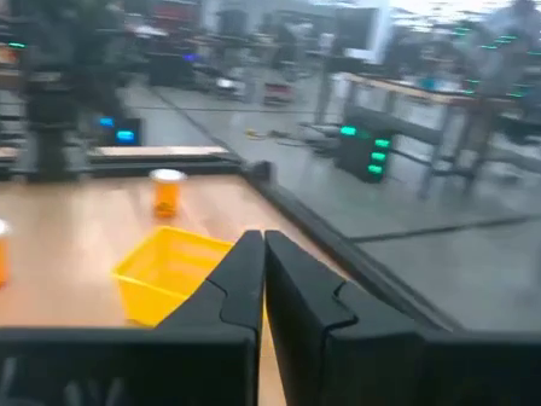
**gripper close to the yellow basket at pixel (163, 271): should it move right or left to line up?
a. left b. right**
a.

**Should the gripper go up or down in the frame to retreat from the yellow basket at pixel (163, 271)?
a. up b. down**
a.

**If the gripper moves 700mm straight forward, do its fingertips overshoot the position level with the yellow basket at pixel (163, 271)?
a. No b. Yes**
b.

